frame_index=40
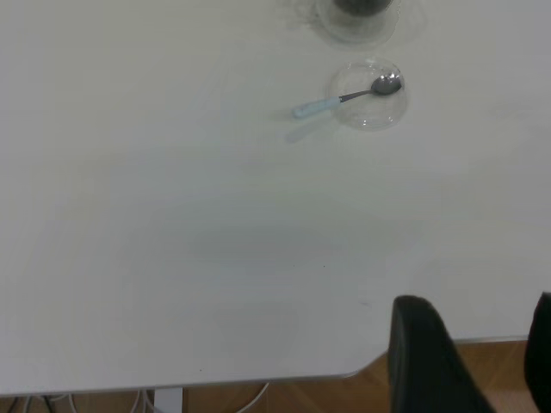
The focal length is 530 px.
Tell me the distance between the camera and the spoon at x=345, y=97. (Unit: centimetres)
55.8 cm from the camera.

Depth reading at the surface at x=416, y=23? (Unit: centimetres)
The surface at x=416, y=23 sits about 60.7 cm away.

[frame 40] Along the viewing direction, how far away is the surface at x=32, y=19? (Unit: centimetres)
Looks like 59.7 cm.

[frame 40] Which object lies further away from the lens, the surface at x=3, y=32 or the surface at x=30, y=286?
The surface at x=3, y=32 is the more distant one.

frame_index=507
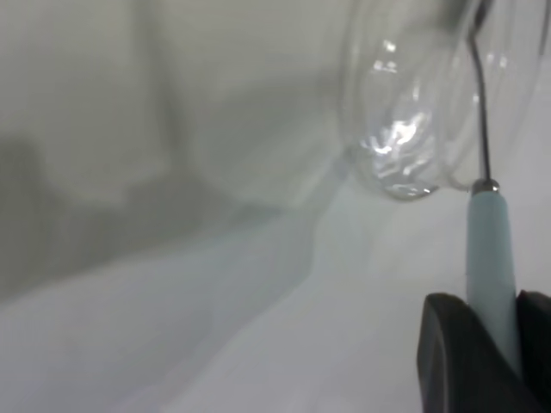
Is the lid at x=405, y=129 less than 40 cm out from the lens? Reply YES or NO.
YES.

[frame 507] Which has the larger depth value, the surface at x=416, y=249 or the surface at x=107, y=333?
The more distant is the surface at x=416, y=249.

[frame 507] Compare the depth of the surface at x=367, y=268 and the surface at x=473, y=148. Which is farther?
It's the surface at x=473, y=148.

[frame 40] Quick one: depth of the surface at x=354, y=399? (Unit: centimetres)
Roughly 101.1 cm from the viewpoint.

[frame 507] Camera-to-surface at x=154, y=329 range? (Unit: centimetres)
It's about 12.1 cm away.

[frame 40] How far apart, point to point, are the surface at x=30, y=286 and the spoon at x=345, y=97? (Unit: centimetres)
Straight line: 35.5 cm.

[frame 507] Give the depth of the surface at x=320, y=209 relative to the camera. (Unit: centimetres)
I'd estimate 15.3 cm.

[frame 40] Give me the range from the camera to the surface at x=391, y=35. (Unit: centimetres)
Roughly 59.8 cm from the viewpoint.

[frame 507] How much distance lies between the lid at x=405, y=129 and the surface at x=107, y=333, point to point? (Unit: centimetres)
Around 11.0 cm.

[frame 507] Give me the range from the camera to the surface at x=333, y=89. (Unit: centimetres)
Looks like 13.8 cm.

